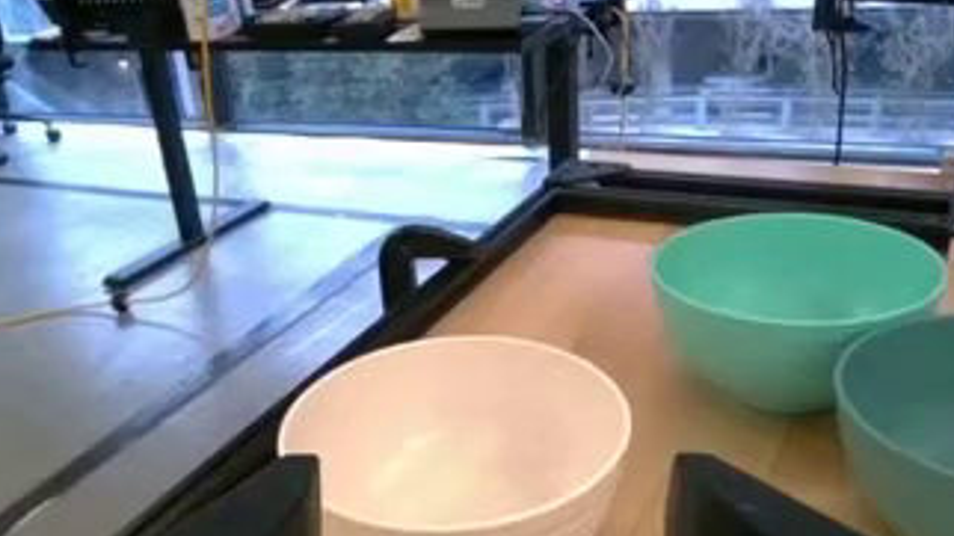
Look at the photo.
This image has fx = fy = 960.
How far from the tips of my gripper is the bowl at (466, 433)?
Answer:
35.2 cm
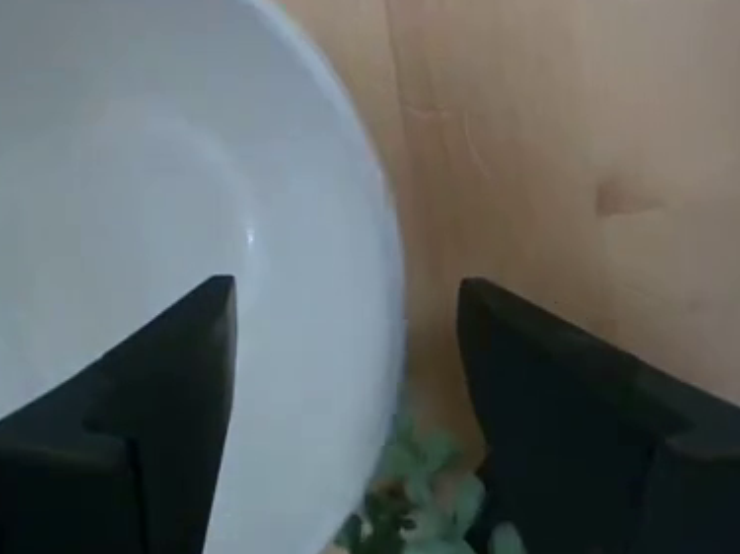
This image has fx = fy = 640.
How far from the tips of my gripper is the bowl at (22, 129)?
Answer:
11.8 cm
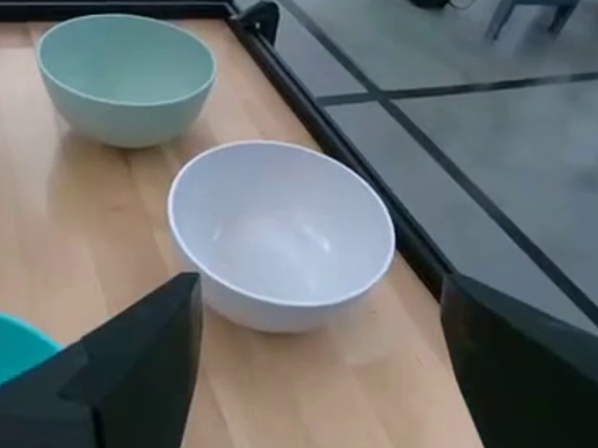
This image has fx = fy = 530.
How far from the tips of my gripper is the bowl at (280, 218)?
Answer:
31.5 cm
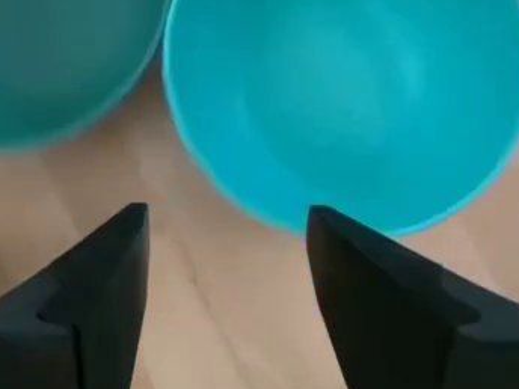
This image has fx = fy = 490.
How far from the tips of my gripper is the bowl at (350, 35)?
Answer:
20.3 cm
